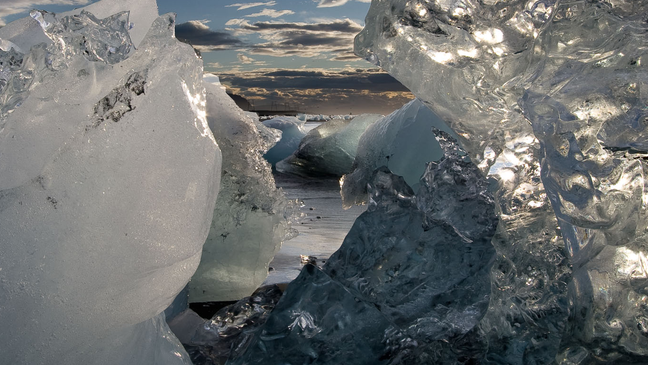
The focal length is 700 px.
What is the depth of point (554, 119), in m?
1.295
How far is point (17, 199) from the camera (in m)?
1.204
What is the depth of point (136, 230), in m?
1.218
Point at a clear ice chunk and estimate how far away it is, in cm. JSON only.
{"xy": [241, 207], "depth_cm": 212.4}
